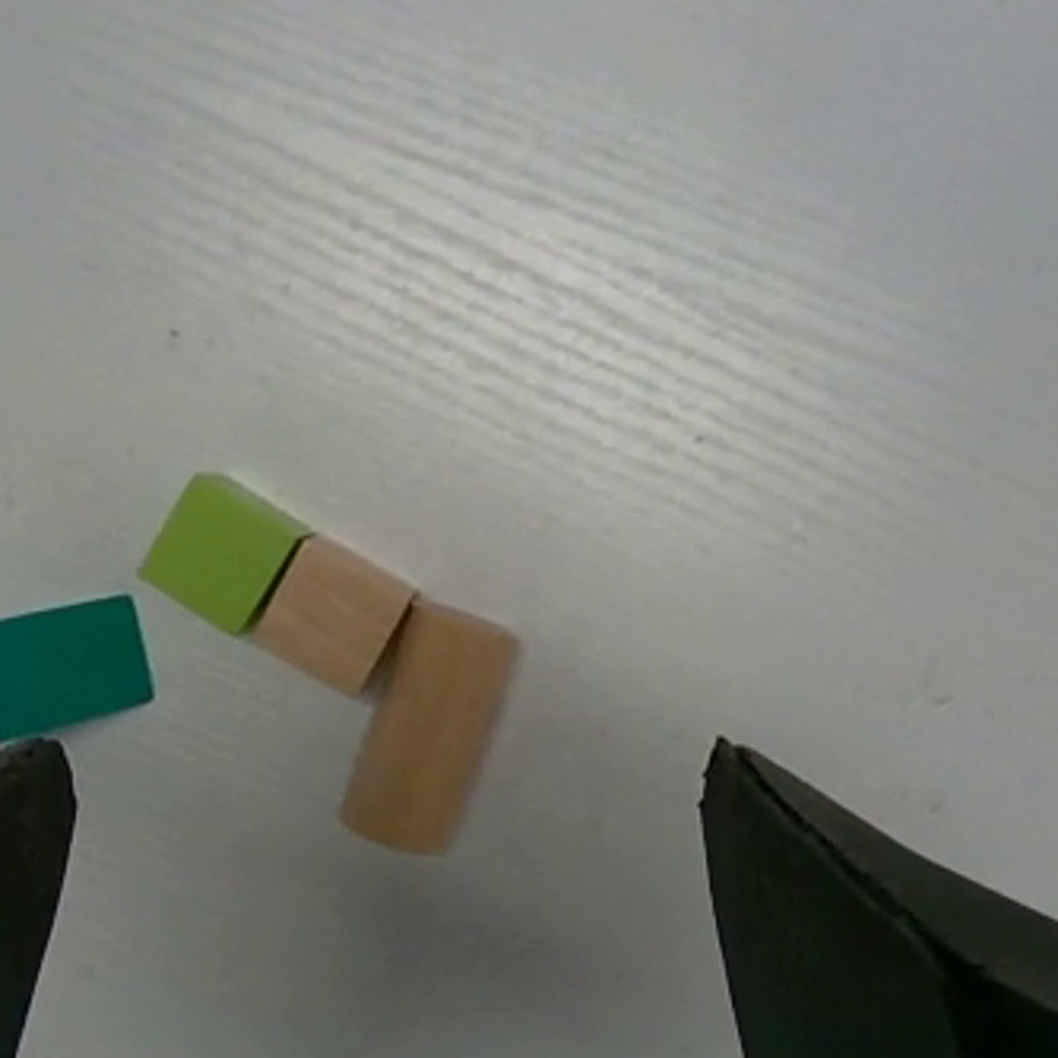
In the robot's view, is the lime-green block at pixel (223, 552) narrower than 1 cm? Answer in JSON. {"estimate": false}
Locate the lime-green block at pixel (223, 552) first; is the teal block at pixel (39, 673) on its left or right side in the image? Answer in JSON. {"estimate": "left"}
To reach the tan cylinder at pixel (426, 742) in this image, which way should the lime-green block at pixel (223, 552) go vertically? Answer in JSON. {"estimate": "down"}
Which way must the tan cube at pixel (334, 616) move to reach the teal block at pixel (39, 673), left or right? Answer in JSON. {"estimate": "left"}
